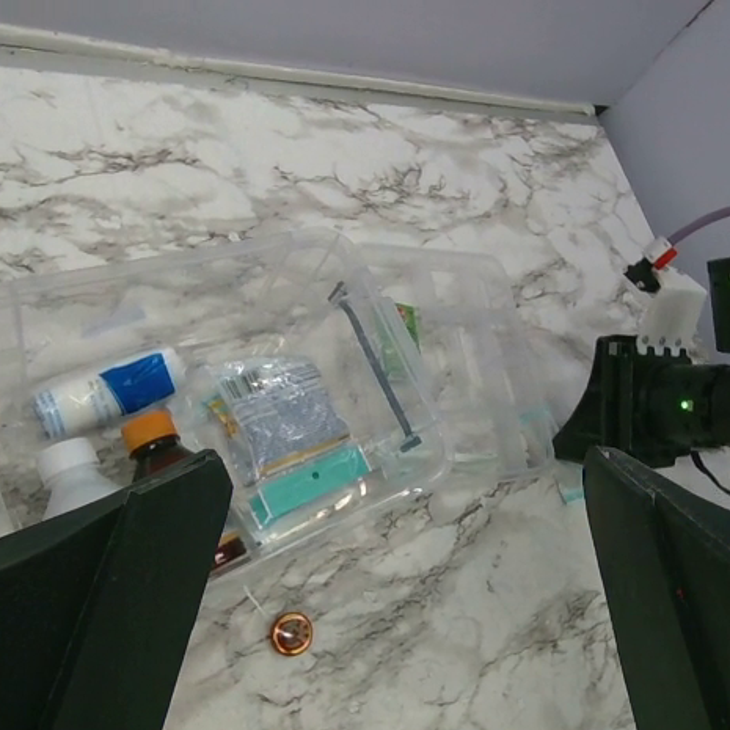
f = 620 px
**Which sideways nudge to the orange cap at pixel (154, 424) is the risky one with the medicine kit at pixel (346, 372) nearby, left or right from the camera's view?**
Right

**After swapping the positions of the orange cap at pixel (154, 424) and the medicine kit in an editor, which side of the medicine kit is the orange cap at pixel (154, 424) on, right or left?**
Right

